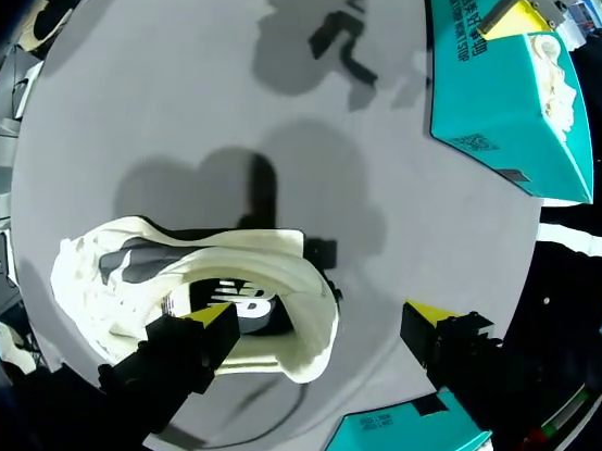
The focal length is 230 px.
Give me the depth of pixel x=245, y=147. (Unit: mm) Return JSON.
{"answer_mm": 189}
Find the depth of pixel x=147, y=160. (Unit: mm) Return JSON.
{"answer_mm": 176}
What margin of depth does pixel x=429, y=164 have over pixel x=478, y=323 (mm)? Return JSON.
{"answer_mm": 158}
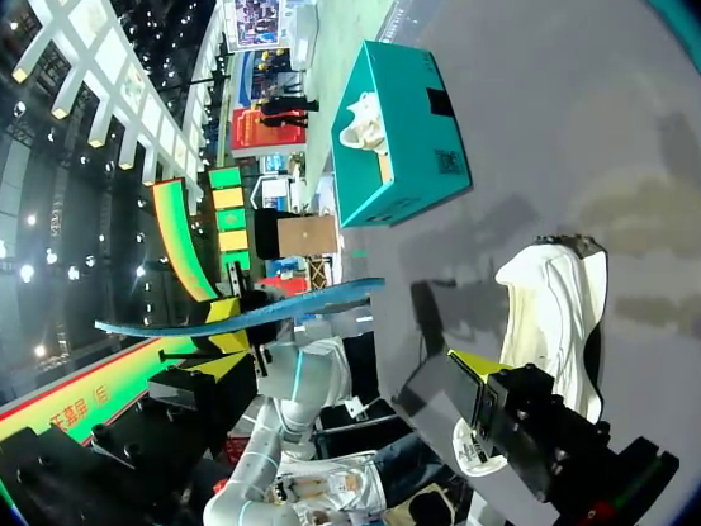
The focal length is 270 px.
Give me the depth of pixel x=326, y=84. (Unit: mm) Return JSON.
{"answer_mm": 4254}
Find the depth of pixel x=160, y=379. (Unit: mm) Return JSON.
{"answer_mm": 61}
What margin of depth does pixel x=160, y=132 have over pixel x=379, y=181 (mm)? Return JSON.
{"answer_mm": 4528}
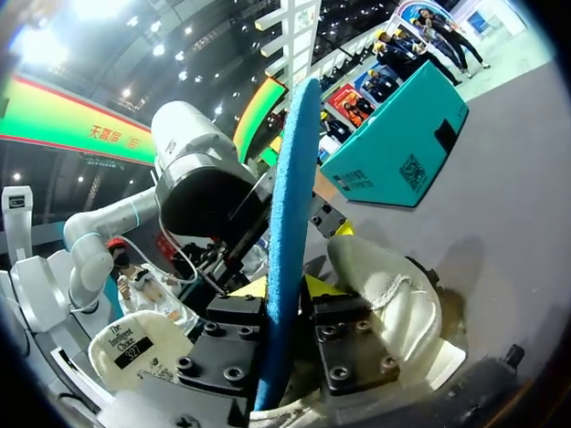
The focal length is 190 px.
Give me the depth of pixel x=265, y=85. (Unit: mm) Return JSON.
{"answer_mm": 5976}
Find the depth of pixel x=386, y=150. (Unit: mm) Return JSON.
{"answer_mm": 239}
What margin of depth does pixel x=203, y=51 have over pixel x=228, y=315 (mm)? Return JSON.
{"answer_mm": 3592}
